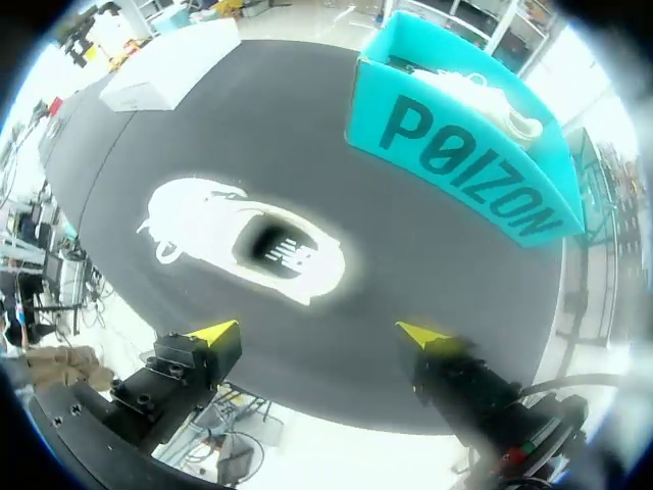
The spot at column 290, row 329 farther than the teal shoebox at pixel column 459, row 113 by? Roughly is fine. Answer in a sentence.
Subtracting the depth of the teal shoebox at pixel column 459, row 113 from that of the spot at column 290, row 329 gives 113 mm.

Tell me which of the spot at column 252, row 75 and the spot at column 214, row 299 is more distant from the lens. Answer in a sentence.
Comparing how far the spot at column 252, row 75 and the spot at column 214, row 299 are from the camera, the farther is the spot at column 252, row 75.

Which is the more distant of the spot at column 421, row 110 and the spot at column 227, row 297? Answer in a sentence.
In terms of distance to the camera, between the spot at column 421, row 110 and the spot at column 227, row 297 the larger belongs to the spot at column 227, row 297.

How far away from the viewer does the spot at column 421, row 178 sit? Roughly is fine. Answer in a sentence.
The camera is separated from the spot at column 421, row 178 by 294 mm.

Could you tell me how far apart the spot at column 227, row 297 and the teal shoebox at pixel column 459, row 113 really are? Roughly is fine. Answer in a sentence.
From the spot at column 227, row 297 to the teal shoebox at pixel column 459, row 113 it is 359 mm.

